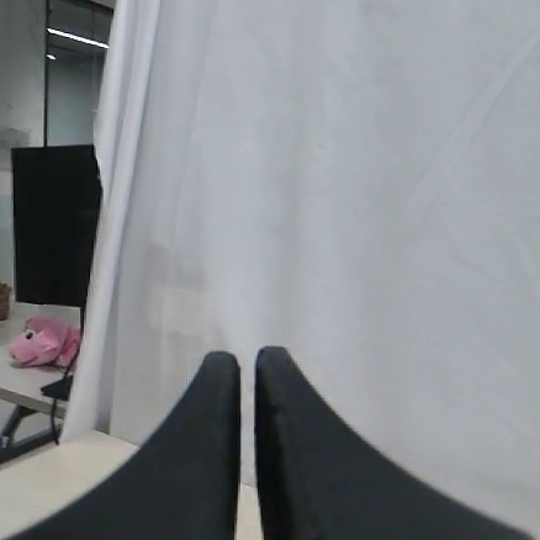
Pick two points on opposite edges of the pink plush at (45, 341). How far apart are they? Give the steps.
Physical size ≈ 11.3 cm
Edge pixels: (45, 316), (45, 364)
Size in the image = 364 - 316 = 48 px
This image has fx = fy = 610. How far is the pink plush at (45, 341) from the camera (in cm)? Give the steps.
Distance from the camera = focal length × physical size / size in the image = 610 × 11.3 / 48 = 143.6 cm
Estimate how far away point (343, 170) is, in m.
0.831
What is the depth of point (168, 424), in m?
0.087
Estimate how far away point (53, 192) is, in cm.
142.8
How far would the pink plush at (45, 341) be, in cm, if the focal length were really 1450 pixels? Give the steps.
Distance from the camera = focal length × physical size / size in the image = 1450 × 11.3 / 48 = 341.4 cm
